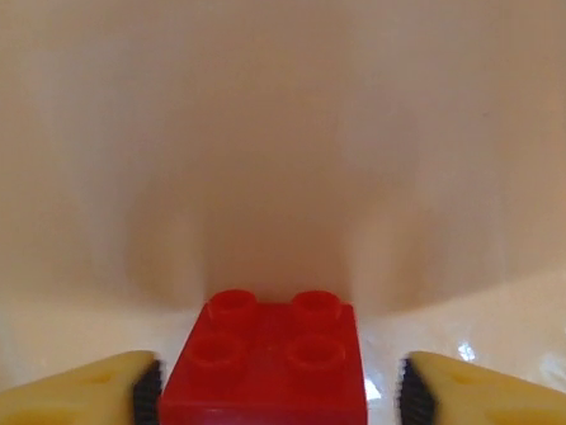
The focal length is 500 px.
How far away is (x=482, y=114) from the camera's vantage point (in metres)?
0.091

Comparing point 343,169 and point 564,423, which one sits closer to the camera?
point 564,423

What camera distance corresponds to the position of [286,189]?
9.7cm

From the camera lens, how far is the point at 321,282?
104 mm

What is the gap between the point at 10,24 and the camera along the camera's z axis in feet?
0.282

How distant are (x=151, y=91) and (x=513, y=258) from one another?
78 mm

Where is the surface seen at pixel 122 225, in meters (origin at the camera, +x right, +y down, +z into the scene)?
(-0.032, 0.002, 0.100)

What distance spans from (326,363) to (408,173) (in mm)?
40

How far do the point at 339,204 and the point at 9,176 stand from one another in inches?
2.55

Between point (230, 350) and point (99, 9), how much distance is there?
63 mm

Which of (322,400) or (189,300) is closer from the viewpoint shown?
(322,400)

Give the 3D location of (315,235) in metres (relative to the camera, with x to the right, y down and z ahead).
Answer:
(0.006, 0.004, 0.100)

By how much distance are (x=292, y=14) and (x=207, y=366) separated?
0.200ft

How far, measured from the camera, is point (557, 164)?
0.094 meters

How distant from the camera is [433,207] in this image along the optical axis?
98mm

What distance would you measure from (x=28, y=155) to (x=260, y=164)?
0.147 ft

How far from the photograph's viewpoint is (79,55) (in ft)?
0.289

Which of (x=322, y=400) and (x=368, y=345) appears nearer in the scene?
(x=322, y=400)

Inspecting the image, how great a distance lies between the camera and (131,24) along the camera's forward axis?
87 mm

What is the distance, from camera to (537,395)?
0.074 metres

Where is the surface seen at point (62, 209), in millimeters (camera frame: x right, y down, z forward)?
(-44, -1, 98)
